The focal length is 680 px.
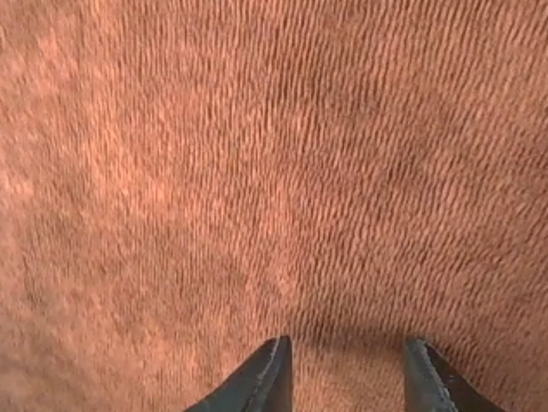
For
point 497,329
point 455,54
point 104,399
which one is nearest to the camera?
point 455,54

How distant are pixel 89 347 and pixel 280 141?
0.343 feet

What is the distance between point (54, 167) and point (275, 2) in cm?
7.8

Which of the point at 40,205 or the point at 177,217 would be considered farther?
the point at 40,205

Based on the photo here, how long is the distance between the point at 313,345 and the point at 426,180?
53 mm

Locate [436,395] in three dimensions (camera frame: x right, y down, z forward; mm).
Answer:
(25, 30, 103)

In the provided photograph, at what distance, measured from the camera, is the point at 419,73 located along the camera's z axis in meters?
0.116

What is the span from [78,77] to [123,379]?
0.305 feet

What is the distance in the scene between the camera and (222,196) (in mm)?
150

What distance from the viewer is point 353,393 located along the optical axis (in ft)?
0.522

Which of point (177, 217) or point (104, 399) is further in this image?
point (104, 399)

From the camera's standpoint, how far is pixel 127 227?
0.170 m

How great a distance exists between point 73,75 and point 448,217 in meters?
0.087

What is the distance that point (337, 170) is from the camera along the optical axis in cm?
13.2

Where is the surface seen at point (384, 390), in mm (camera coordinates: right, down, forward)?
(26, 43, 154)

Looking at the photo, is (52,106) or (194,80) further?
(52,106)

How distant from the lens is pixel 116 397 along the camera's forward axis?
0.212 meters

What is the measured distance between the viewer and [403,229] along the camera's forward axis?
0.429 ft

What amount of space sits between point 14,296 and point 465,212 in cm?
14.6

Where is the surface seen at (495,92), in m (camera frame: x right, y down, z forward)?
(0.037, -0.019, 0.111)

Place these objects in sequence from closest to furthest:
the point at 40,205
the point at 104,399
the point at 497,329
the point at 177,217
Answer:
the point at 497,329, the point at 177,217, the point at 40,205, the point at 104,399

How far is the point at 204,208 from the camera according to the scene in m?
0.154

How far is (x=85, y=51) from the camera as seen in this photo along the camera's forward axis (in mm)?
152
